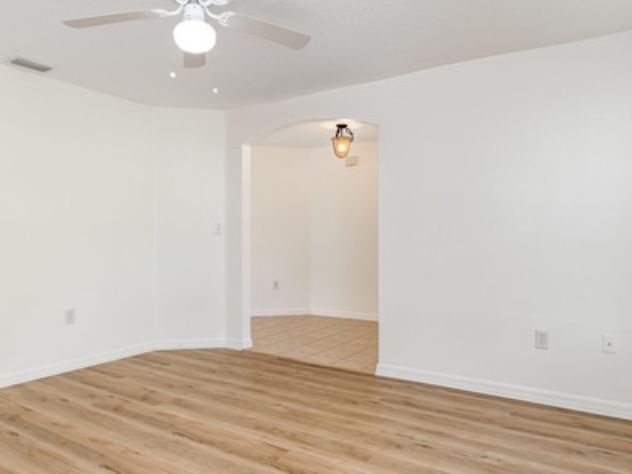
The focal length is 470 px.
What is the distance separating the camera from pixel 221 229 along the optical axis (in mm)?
5179

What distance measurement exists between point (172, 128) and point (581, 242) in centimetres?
393

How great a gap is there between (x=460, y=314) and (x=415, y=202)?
0.96 meters

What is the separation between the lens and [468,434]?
2.91m

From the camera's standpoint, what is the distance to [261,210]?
7.02m

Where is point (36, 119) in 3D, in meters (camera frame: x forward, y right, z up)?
(3.92, -2.35, 0.99)

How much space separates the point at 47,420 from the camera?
3.09 meters

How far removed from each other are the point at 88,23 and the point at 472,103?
8.90 feet

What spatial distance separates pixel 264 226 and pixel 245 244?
195cm

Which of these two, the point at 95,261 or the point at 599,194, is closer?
the point at 599,194

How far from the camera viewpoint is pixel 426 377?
393 centimetres

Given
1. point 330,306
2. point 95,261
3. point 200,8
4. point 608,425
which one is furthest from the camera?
point 330,306

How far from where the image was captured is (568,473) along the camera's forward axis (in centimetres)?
246

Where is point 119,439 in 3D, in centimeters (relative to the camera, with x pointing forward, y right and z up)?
(282, -116, -119)

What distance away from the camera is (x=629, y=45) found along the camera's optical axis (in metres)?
3.08

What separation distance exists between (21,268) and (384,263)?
3.02 meters

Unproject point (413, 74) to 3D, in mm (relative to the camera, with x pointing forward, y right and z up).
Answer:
(3913, 808, 1354)

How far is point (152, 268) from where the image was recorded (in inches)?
195

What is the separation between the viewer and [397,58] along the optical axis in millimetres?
3557

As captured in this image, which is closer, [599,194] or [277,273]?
[599,194]

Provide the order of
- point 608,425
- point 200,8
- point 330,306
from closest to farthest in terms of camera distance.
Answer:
point 200,8 < point 608,425 < point 330,306

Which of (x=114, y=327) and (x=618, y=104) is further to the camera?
(x=114, y=327)

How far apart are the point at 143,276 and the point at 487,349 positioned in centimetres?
333
